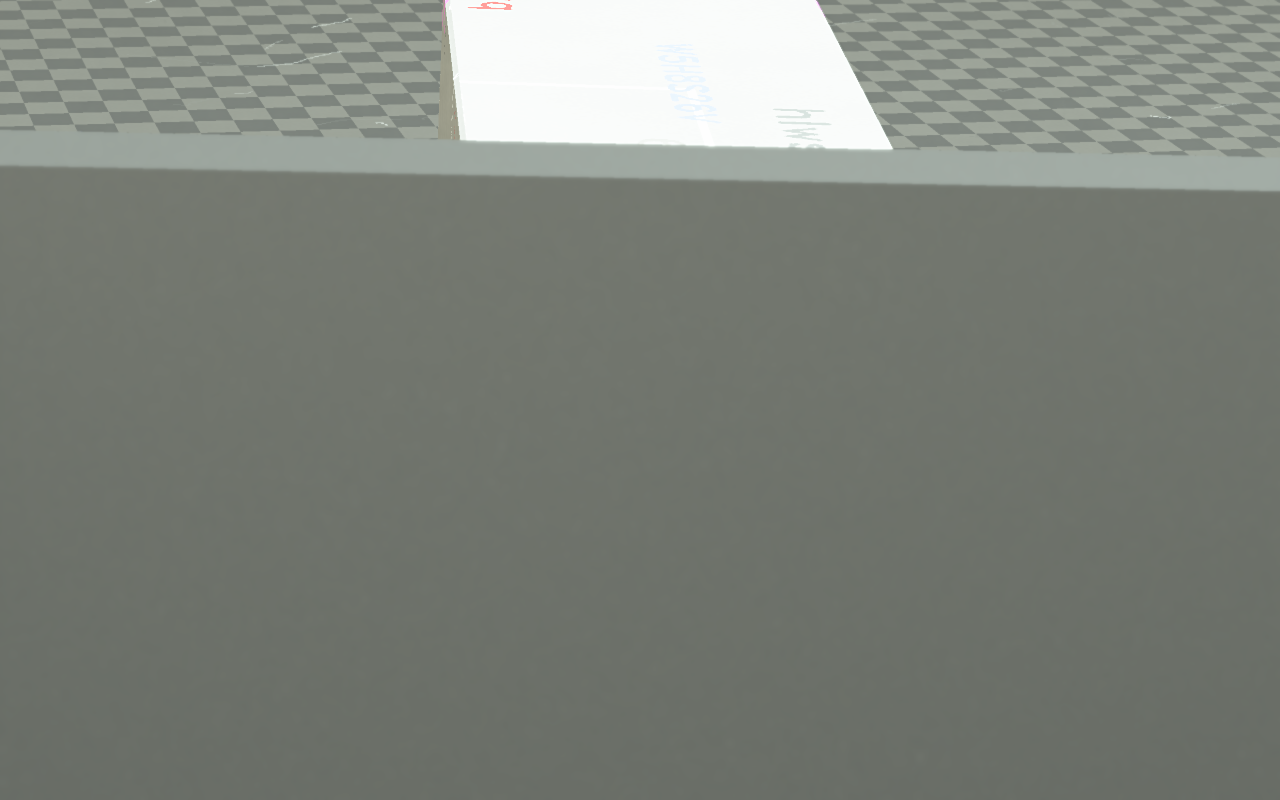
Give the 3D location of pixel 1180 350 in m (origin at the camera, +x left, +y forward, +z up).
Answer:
(-0.052, 0.323, 0.005)

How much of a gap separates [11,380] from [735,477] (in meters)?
0.069

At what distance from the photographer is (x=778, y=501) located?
1.061 ft

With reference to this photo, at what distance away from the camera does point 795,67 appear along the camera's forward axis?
1.771 ft

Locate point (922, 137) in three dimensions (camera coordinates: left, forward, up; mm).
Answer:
(-64, 751, 59)

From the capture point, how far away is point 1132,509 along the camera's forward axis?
1.077 feet

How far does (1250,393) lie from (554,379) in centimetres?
6.8

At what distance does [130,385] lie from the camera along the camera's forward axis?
311 mm

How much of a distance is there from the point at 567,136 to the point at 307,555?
0.186 meters

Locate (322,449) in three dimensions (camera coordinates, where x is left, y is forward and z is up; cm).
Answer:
(3.0, 31.6, -0.5)

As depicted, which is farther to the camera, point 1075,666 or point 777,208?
point 1075,666

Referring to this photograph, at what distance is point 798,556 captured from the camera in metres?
0.326

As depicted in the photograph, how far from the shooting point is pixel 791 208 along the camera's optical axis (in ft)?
1.025

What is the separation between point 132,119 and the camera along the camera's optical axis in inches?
28.66

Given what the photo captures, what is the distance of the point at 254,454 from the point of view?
315mm

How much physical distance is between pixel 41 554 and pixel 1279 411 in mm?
121

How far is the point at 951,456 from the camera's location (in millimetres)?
324

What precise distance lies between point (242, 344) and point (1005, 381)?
73mm

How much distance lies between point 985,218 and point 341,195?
6.1 centimetres
